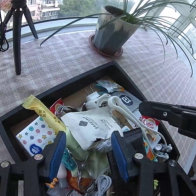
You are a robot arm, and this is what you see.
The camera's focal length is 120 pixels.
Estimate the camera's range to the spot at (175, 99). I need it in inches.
Roughly 17.6 inches.
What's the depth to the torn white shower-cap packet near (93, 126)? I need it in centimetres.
Roughly 17.1 centimetres.
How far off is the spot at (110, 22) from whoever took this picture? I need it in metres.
Roughly 0.270 metres.
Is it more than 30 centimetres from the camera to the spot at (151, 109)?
No.
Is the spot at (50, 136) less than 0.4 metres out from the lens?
Yes.
